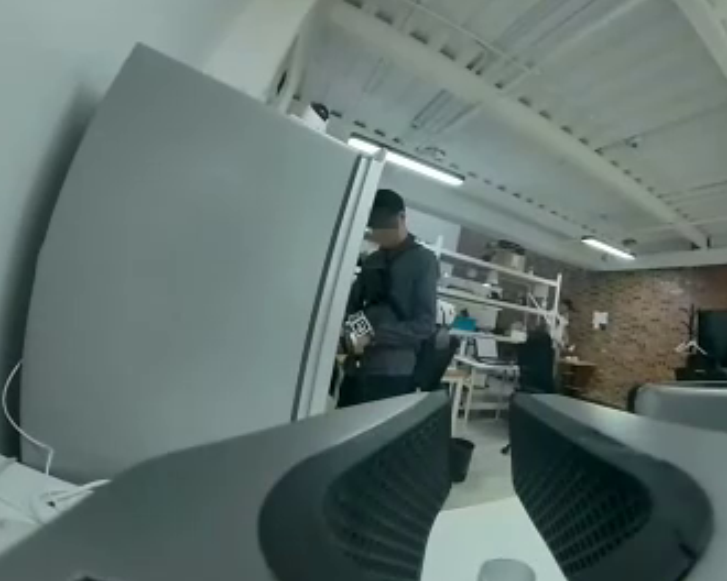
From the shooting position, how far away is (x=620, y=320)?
4.279m

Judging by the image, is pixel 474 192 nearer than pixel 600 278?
Yes

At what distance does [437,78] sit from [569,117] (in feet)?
3.850

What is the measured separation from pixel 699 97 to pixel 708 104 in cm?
11.2

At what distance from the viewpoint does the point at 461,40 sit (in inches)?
69.55

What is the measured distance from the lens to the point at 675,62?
3.656 feet

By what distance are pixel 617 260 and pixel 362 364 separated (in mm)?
4755

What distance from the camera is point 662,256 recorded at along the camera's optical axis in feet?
11.710

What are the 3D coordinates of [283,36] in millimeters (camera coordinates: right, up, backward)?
(-401, 995, -1178)

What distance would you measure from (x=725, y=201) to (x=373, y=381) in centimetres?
415.7

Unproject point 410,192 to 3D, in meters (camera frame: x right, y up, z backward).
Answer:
(0.537, 1.185, -3.953)

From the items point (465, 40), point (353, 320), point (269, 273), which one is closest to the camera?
point (269, 273)

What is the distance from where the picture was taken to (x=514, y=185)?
370.5 cm

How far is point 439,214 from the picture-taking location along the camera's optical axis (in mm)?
4080

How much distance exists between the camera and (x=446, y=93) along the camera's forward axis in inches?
94.29

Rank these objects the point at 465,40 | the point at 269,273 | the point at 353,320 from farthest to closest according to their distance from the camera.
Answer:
the point at 465,40
the point at 353,320
the point at 269,273

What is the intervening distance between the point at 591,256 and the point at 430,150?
2991mm

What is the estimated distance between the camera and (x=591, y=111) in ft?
6.250

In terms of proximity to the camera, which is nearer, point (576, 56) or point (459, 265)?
point (576, 56)

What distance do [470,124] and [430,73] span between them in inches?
34.99

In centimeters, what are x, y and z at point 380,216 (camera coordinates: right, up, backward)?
(6.1, 30.8, -140.9)

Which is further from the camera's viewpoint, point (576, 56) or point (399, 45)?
point (399, 45)

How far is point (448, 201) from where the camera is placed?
4040mm
